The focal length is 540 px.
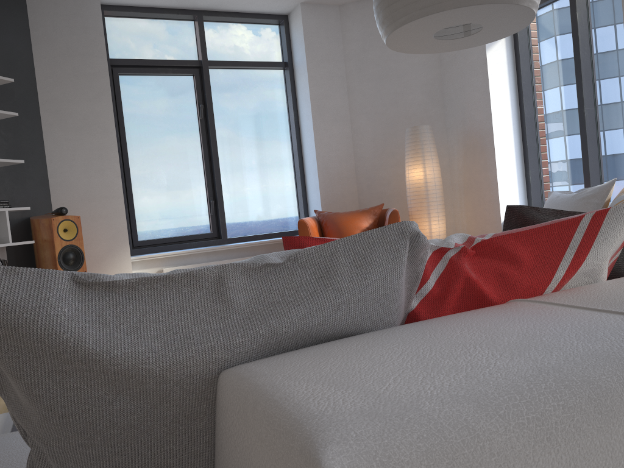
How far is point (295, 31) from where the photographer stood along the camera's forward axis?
575cm

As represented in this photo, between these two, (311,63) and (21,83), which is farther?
(311,63)

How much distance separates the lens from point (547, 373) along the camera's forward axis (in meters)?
0.42

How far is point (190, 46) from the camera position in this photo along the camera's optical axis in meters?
5.58

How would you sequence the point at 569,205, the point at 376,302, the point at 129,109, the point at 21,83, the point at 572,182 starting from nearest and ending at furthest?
the point at 376,302 < the point at 569,205 < the point at 21,83 < the point at 572,182 < the point at 129,109

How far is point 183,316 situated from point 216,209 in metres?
5.19

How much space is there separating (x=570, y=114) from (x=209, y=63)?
11.5 ft

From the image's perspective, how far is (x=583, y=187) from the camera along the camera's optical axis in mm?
4643

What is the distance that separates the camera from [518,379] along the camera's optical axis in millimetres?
408

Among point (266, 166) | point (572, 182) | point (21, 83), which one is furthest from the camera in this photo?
point (266, 166)

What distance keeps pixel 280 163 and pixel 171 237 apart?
1.44 m

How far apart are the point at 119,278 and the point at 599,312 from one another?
51cm

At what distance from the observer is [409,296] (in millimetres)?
726

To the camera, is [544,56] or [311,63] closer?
[544,56]

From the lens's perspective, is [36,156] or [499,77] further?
[499,77]

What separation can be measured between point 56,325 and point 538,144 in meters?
5.18

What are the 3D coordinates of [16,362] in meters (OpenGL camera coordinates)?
(-0.28, -0.12, -0.51)

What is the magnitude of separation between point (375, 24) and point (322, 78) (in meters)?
0.78

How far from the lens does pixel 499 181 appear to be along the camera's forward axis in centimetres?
492

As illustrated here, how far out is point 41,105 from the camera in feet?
15.1

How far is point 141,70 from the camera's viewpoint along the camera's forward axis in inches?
210

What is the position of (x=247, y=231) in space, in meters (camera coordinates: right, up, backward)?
(-0.69, 0.03, -5.83)

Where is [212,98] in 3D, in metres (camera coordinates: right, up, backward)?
(-1.04, 1.42, -5.67)
